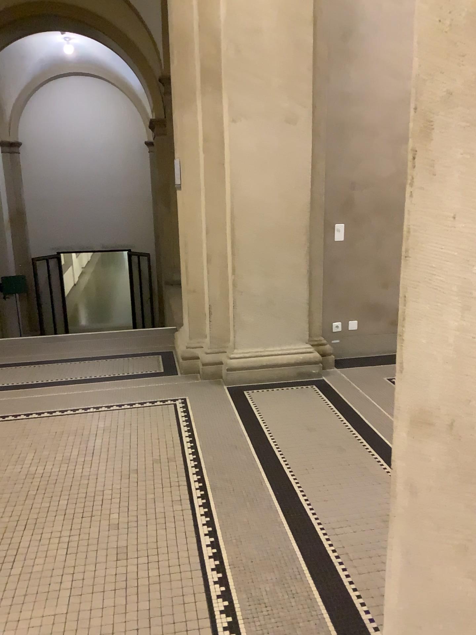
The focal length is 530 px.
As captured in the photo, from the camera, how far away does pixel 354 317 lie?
483 centimetres

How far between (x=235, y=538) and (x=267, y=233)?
2.41m

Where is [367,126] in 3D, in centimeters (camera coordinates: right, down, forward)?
(110, -156, 447)

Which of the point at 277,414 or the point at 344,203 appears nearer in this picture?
the point at 277,414

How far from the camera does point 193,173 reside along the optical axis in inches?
170

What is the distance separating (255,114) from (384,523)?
9.56 ft

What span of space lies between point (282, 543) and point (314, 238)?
8.82 feet

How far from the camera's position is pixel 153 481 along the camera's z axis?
2.90m

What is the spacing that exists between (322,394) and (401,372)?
3042mm

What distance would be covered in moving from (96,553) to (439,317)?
201cm

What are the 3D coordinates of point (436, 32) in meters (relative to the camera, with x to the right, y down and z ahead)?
(0.34, -0.48, 0.91)

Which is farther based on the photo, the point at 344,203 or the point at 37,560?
the point at 344,203

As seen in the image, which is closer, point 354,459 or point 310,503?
point 310,503

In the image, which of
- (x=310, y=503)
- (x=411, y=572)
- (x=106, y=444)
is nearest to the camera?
(x=411, y=572)

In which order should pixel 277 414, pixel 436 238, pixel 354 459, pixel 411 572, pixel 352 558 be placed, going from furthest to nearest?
1. pixel 277 414
2. pixel 354 459
3. pixel 352 558
4. pixel 411 572
5. pixel 436 238

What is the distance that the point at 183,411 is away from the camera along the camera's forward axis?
3.82 metres

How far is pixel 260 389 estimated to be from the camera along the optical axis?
4.20m

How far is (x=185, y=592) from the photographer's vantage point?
6.88 feet

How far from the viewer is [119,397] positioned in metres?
4.10

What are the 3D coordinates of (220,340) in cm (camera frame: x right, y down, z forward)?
(-14, 25, 441)

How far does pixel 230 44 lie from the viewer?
12.5 feet

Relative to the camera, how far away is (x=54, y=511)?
2654 mm

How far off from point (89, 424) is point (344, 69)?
3418 millimetres
